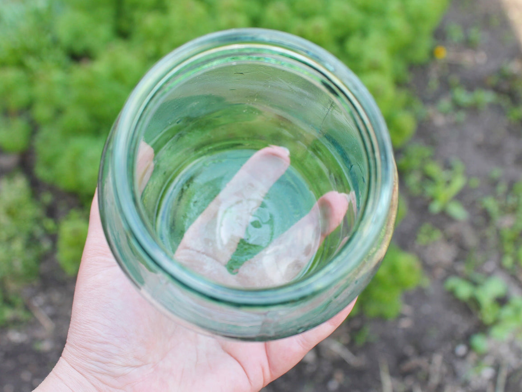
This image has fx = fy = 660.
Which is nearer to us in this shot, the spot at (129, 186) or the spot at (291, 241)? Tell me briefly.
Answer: Closer: the spot at (129, 186)
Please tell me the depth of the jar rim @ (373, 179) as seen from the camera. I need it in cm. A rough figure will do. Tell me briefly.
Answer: Maybe 21 centimeters.
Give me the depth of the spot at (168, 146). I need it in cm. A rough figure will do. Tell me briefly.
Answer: The spot at (168, 146) sits about 25 centimeters away.
